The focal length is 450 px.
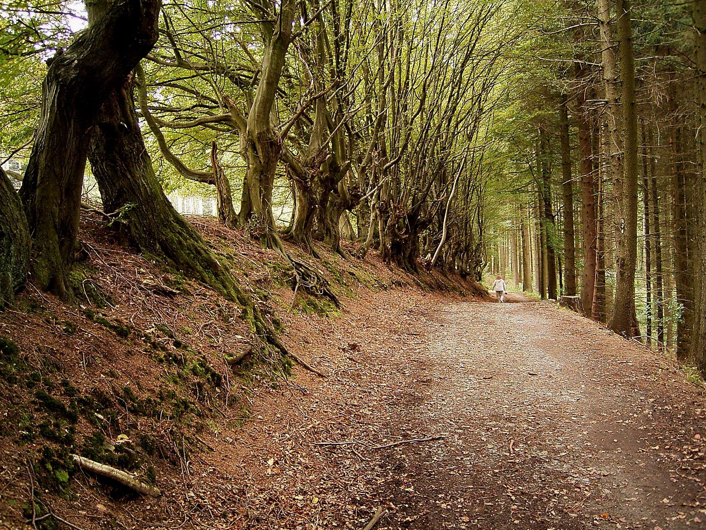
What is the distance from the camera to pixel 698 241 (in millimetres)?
9461

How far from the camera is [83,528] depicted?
225 centimetres

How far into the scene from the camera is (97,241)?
201 inches

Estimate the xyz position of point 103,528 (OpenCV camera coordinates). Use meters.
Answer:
(-1.31, 1.38, 2.35)

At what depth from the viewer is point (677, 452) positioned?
3698mm

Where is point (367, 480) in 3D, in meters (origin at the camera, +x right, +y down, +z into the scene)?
(0.12, 1.84, 3.83)

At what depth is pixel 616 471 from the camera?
3.68 m

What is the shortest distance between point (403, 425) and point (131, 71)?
4.94m

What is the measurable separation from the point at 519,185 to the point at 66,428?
24466 mm

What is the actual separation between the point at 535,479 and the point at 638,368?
3.52m

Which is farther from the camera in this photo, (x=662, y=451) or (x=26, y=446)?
(x=662, y=451)

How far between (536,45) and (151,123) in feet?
37.0

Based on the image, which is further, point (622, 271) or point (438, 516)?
point (622, 271)

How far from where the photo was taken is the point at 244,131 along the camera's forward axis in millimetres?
9610

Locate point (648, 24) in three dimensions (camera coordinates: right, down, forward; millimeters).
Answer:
(7545, -6120, 11408)

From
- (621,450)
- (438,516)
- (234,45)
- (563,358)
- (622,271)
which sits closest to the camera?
(438,516)

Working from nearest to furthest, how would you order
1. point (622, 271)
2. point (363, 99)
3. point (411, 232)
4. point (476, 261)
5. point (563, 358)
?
1. point (563, 358)
2. point (622, 271)
3. point (363, 99)
4. point (411, 232)
5. point (476, 261)

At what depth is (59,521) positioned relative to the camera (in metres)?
2.16

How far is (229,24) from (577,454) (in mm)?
7731

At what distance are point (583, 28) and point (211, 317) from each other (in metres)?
13.6

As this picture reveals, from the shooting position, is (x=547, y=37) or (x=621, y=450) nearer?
(x=621, y=450)

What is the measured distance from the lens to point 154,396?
3.51 metres

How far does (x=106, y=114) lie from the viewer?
4.88m
